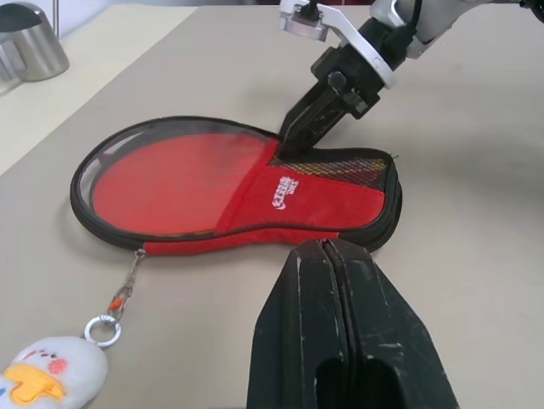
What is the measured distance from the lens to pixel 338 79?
333 mm

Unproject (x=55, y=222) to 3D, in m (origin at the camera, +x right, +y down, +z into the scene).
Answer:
(-0.195, 0.017, 0.369)

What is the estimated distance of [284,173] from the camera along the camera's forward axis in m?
0.342

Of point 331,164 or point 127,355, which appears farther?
point 331,164

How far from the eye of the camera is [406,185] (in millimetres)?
341

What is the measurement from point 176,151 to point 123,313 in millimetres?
179

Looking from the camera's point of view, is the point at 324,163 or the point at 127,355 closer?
the point at 127,355

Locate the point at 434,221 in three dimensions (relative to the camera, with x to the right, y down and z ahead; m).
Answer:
(0.126, 0.013, 0.307)

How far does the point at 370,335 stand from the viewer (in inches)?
2.45

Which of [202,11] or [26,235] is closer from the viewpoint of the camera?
[26,235]

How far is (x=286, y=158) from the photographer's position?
1.215 ft

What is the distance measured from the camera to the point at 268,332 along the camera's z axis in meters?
0.068

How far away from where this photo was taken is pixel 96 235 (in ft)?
1.101

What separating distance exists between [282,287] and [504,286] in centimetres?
24.2

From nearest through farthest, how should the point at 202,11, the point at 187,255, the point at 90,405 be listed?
the point at 90,405
the point at 187,255
the point at 202,11

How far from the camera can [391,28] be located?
0.331 m

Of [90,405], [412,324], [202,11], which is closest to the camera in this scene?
[412,324]

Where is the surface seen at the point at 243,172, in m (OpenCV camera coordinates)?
(-0.025, -0.029, 0.366)

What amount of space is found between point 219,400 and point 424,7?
32.5 centimetres

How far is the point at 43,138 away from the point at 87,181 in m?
0.163

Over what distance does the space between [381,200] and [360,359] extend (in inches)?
9.99

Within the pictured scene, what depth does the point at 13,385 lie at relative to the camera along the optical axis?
21.2 cm

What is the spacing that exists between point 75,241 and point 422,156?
1.032 feet
